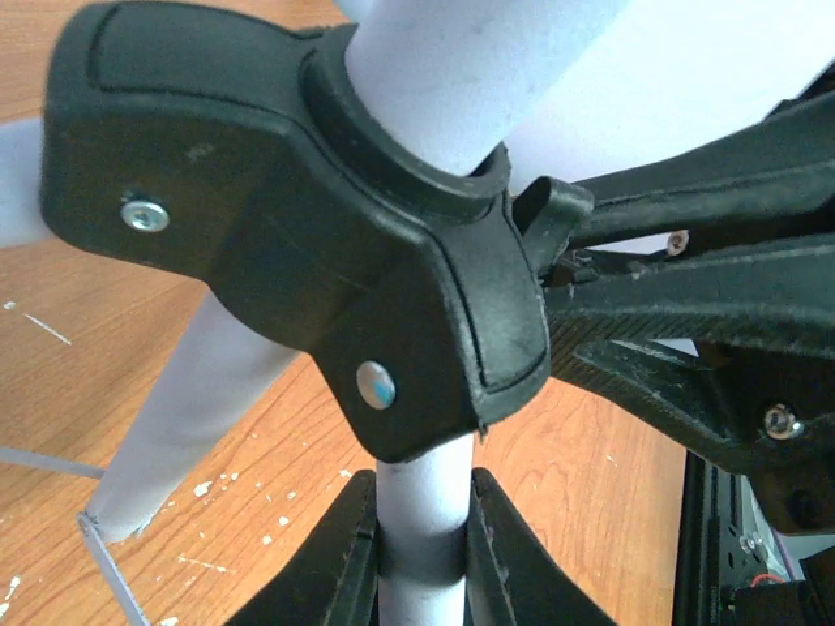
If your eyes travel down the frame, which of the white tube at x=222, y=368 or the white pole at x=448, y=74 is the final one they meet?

the white tube

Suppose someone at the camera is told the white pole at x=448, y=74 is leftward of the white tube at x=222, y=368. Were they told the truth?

no

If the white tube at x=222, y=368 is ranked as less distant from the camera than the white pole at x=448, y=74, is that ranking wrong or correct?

wrong

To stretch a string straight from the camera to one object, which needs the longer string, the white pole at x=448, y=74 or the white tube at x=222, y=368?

the white tube

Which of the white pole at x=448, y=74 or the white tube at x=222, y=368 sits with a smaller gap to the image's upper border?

the white pole

